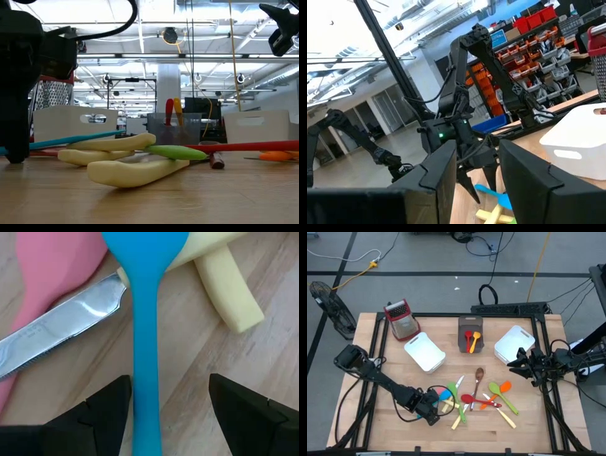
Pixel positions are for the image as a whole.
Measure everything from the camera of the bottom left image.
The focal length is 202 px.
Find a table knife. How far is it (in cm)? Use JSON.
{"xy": [41, 334], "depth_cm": 7.8}
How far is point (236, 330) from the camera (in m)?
0.090
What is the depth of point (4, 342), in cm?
7.6
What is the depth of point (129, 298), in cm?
8.8
